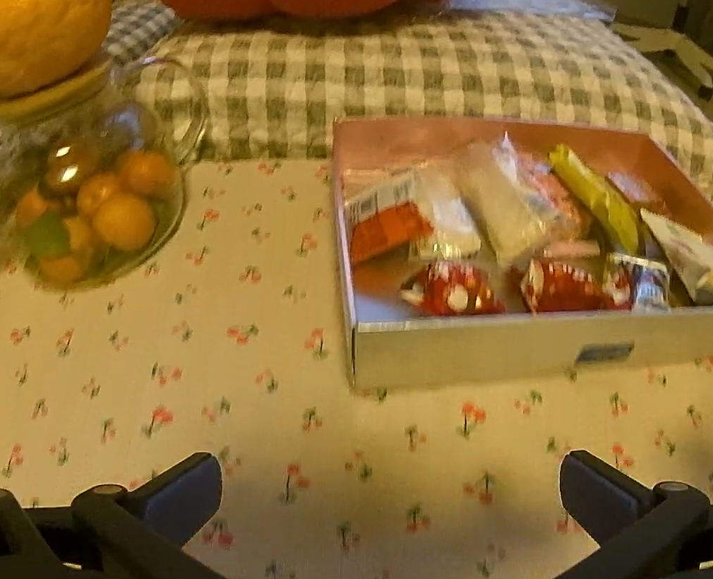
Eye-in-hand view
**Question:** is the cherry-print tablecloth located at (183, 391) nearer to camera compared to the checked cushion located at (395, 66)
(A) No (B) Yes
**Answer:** (B)

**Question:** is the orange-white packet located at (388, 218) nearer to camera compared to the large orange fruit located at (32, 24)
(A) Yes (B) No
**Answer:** (B)

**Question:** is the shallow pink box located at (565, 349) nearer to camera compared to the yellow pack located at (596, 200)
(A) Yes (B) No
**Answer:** (A)

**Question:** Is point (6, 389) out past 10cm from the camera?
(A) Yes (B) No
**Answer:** (A)

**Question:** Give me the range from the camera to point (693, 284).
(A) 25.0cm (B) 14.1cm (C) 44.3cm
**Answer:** (A)

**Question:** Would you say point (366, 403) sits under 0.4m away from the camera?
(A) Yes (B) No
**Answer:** (A)

